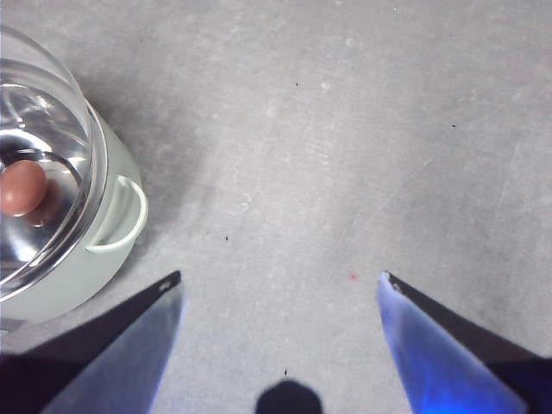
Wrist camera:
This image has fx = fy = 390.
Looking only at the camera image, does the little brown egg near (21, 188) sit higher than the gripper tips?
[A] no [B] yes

B

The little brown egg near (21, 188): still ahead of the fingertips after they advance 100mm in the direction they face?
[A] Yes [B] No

A

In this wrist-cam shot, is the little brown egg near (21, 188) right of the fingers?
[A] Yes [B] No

B

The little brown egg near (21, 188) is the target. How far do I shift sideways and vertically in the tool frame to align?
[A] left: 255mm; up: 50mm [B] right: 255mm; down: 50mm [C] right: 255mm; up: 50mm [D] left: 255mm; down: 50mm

D

